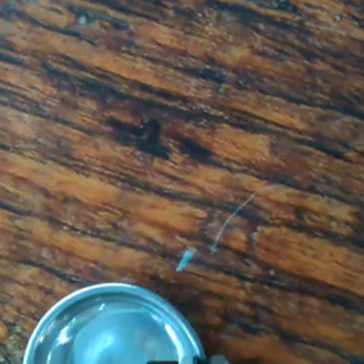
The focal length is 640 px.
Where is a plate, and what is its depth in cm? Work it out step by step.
Position in the image: (94, 349)
Endpoints: (23, 358), (183, 318)
Size in the image = √((183 − 23)² + (358 − 318)²) = 165 px
True size ≈ 6.1 cm
Depth = focal length × true size / size in the image = 640 × 6.1 / 165 = 23.7 cm
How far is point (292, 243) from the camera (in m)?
0.269
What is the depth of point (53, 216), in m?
0.278
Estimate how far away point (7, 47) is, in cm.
27.7
